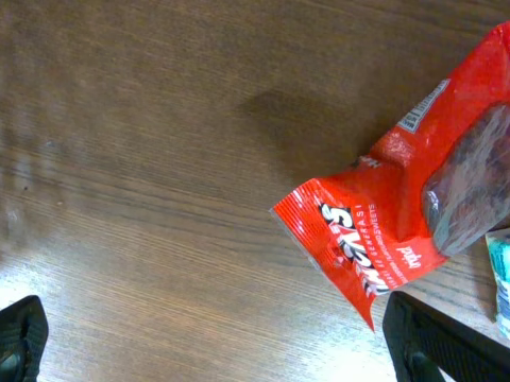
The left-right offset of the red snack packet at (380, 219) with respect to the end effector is 3.4 inches to the right.
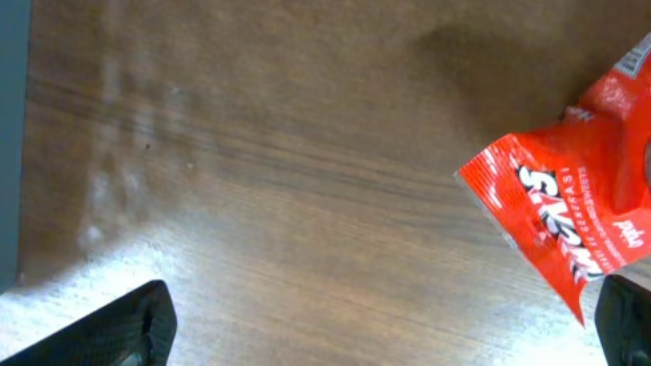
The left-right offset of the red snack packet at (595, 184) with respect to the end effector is 3.4 inches to the right.
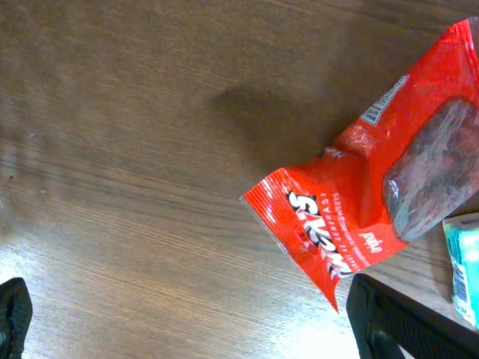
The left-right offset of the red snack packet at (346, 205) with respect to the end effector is 3.5 inches to the right.
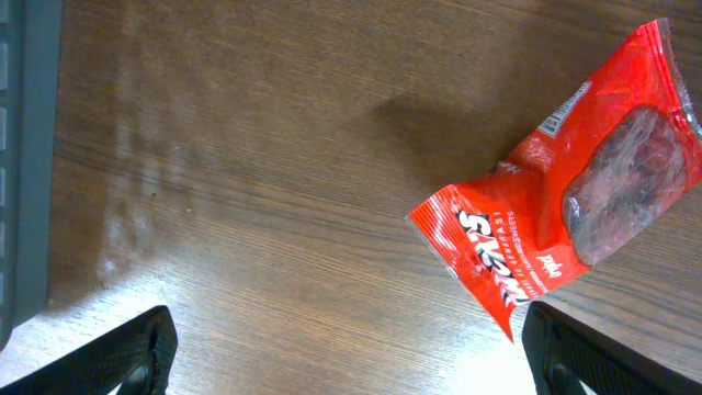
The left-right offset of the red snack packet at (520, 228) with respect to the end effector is 3.4 inches to the right.
